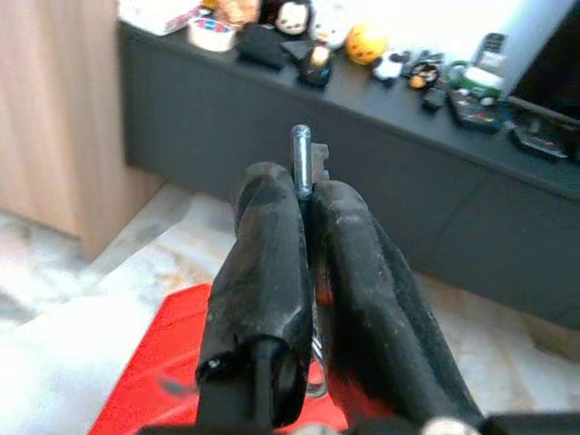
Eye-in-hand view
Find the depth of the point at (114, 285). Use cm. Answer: 94.6 centimetres
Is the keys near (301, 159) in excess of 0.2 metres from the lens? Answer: No
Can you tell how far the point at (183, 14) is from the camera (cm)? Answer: 77.7 centimetres
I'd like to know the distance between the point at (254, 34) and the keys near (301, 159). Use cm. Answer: 80.8 centimetres
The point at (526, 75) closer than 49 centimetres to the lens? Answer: No
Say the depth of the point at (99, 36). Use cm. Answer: 70.9 centimetres
